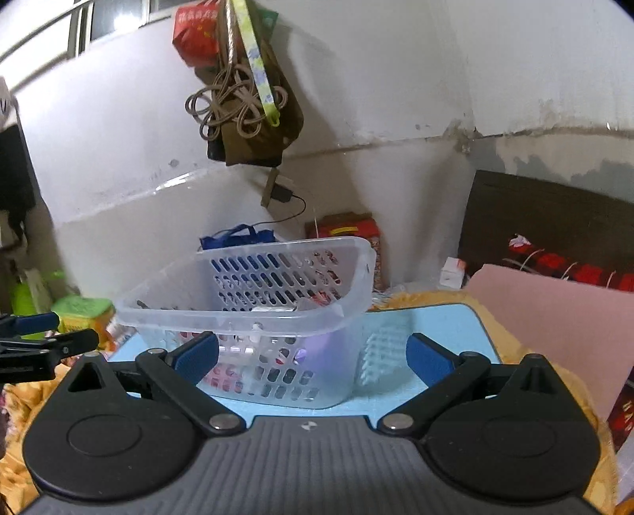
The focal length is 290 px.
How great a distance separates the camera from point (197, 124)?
86.1 cm

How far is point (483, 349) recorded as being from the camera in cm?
29.4

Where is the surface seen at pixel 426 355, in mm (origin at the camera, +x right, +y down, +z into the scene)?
(45, 36, 109)

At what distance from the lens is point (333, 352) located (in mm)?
241

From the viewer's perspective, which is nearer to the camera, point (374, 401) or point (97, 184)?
point (374, 401)

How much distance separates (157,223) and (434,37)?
51.68 inches

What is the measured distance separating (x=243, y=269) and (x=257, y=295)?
42mm

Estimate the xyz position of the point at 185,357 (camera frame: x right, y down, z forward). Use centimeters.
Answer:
(-4.7, 3.3, 9.7)

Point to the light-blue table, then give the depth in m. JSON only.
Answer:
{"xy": [443, 329], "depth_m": 0.349}

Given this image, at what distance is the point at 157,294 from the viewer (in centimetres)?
35.1

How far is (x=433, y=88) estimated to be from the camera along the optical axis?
3.088ft

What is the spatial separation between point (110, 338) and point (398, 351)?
3.446 feet

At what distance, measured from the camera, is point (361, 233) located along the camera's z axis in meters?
1.043

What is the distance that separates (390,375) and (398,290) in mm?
888

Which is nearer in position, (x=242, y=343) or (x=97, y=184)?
(x=242, y=343)

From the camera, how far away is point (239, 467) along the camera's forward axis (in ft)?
0.139

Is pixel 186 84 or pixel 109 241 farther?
pixel 109 241

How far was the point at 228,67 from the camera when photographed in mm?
633
